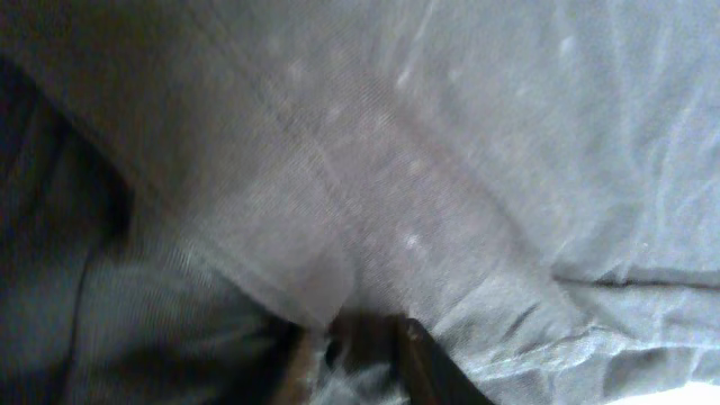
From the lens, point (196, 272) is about 76 millimeters away.
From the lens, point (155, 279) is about 73 millimeters away.
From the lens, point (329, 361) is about 101 millimeters away.
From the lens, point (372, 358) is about 104 millimeters away.
